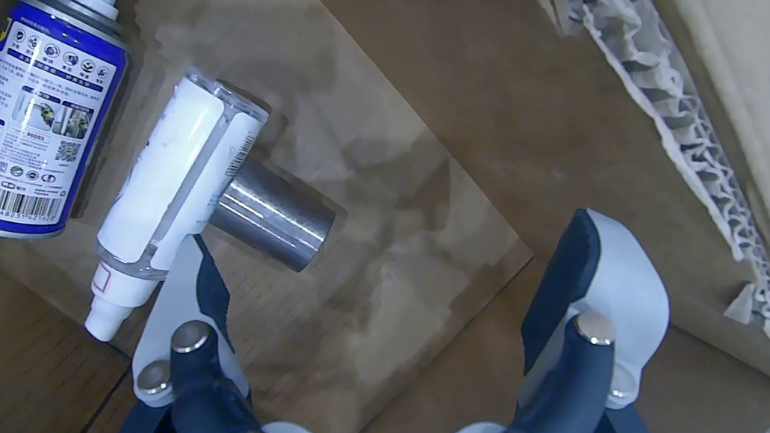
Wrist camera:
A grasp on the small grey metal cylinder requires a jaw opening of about 35 mm.
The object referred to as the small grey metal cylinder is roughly 51 mm long.
